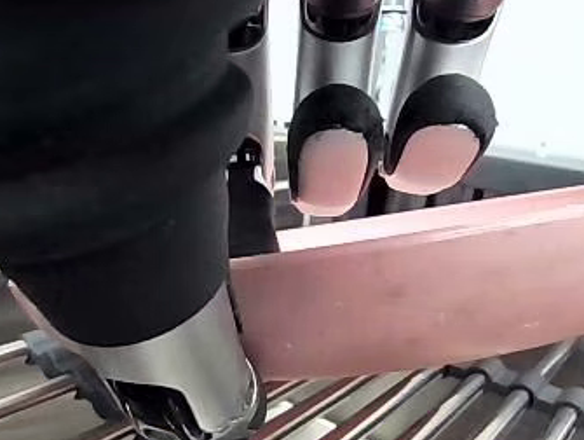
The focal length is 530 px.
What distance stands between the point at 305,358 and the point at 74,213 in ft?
0.195

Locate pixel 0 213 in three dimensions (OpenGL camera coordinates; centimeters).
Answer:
(-2.8, 0.1, -4.9)

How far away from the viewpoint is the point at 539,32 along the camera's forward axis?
0.422m

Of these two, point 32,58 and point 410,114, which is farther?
point 410,114

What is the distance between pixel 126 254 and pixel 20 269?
12 mm

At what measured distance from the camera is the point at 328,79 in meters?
0.132

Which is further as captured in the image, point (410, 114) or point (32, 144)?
point (410, 114)

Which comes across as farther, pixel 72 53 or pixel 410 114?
pixel 410 114

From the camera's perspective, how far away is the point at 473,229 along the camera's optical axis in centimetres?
8.3

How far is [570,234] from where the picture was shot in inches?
3.44

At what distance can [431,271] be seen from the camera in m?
0.086

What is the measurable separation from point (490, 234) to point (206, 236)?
4.5 cm

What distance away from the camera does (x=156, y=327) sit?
6.9 cm

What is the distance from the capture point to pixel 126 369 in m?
0.073

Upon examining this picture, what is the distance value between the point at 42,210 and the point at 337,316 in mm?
54

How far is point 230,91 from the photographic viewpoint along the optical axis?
63mm

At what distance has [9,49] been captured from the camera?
44 millimetres

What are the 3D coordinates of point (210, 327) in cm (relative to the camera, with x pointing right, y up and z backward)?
(-1.2, -1.6, -7.8)

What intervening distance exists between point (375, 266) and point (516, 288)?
0.026 meters

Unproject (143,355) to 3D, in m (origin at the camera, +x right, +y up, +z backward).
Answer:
(-0.021, -0.019, -0.072)

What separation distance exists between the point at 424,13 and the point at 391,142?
0.032 meters
